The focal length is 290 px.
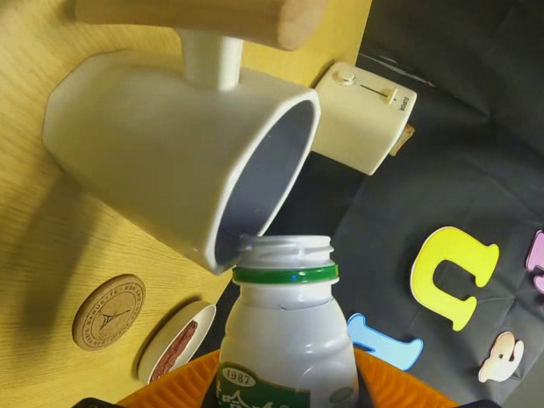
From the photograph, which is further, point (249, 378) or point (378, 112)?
point (378, 112)

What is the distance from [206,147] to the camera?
0.227 feet

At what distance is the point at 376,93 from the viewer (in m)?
0.397

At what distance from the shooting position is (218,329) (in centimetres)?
70.4

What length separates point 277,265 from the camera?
0.091m

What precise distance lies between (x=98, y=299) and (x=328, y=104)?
1.355ft

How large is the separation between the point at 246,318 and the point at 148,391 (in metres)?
0.057

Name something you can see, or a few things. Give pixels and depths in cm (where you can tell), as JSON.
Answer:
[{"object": "bottle", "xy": [285, 385], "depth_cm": 7.5}, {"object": "wooden bar handle", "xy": [215, 3]}, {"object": "white cup", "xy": [171, 148], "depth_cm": 7.2}]

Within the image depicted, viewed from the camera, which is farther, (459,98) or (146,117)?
(459,98)

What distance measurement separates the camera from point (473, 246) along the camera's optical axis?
65.6cm

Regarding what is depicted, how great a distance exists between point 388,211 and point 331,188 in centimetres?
16.5

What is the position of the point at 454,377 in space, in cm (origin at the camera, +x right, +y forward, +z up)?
(53.7, 56.3, -56.7)

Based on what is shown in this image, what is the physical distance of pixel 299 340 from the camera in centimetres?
8.2

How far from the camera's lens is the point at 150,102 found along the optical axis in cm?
7.6

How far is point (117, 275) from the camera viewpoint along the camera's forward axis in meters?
0.204

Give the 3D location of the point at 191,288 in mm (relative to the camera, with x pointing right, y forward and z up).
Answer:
(-129, 426, -150)

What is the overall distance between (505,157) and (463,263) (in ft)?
1.448

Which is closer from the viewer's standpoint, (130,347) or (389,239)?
(130,347)
